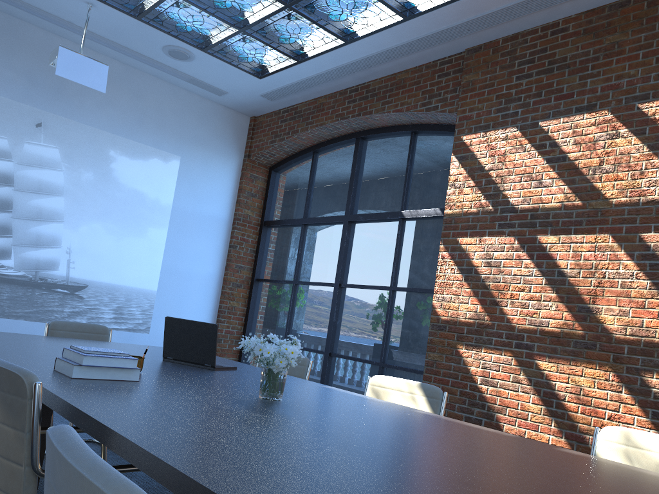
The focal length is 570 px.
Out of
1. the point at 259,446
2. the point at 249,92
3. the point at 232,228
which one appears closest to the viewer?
the point at 259,446

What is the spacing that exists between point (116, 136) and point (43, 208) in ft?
4.12

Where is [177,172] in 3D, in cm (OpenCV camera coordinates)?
(-201, -129, 752)

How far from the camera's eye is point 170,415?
73.9 inches

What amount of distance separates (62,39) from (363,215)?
4.00 m

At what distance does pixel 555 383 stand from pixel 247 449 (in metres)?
3.33

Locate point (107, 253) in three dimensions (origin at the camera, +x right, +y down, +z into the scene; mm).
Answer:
(-2698, -203, 6940)

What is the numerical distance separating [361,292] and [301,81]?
2.60 metres

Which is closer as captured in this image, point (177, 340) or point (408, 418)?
point (408, 418)

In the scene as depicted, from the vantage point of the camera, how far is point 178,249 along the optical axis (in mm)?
7555

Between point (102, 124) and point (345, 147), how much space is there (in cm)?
299

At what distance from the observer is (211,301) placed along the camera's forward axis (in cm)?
790

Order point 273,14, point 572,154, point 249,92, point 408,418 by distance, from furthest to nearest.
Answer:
point 249,92, point 273,14, point 572,154, point 408,418

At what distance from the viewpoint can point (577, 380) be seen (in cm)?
415

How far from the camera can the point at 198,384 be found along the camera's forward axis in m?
2.72

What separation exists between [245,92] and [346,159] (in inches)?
62.0

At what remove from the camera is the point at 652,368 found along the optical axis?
3.80 m

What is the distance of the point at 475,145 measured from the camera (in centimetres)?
519

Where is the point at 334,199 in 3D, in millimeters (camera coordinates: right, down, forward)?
(62, -904, 7292)

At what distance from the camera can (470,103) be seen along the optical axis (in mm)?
5322

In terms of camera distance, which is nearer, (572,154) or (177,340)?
(177,340)

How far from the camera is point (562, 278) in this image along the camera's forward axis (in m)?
4.36

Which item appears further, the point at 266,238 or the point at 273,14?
the point at 266,238
